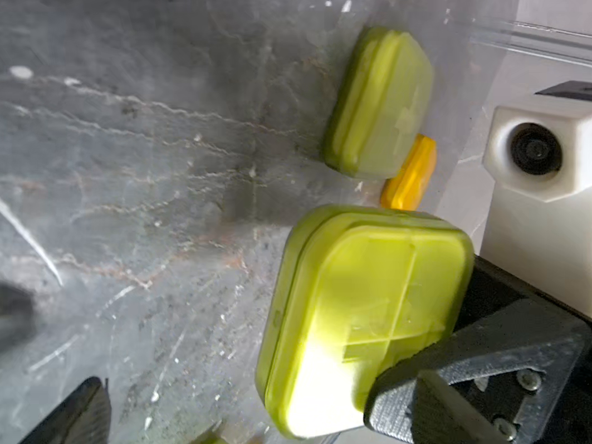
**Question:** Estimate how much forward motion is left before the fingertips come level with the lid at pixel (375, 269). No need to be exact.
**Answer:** 3 cm or so.

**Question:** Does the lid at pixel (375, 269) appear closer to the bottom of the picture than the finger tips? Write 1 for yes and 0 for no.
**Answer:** 0.

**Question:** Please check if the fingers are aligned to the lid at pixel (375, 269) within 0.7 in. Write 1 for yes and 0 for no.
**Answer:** 0

